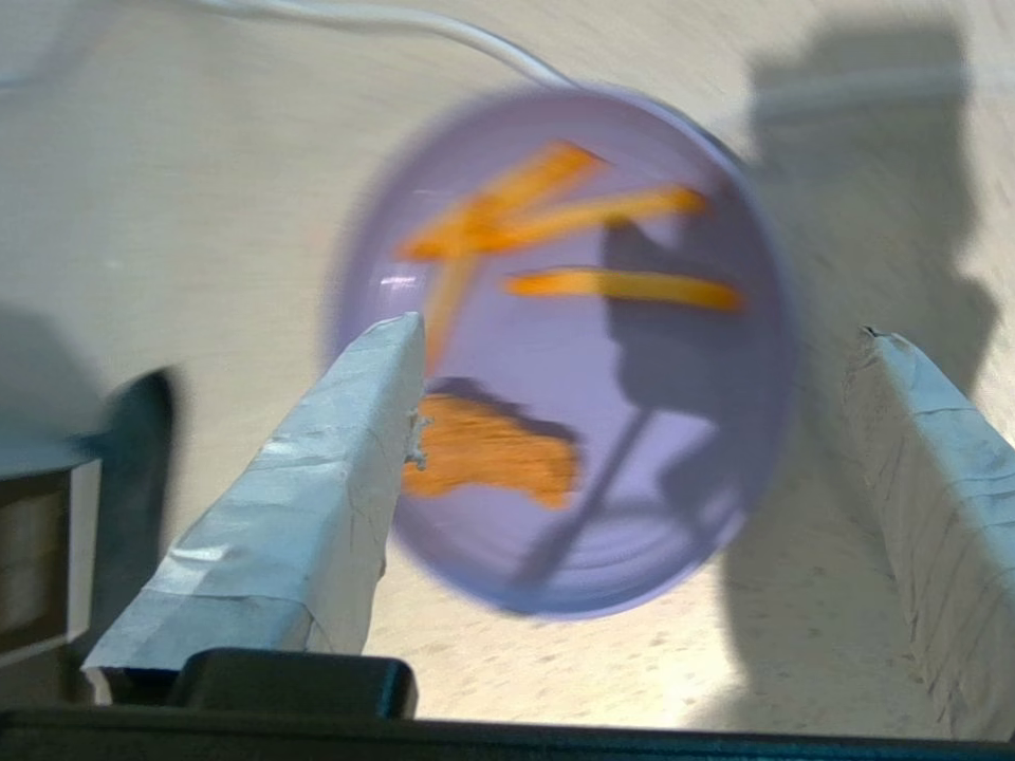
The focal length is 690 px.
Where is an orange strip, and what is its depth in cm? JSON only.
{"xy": [576, 281], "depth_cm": 29.1}
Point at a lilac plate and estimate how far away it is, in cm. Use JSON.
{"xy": [657, 382], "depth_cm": 27.8}
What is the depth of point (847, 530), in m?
0.248
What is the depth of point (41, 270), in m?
0.453
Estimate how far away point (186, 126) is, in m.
0.392
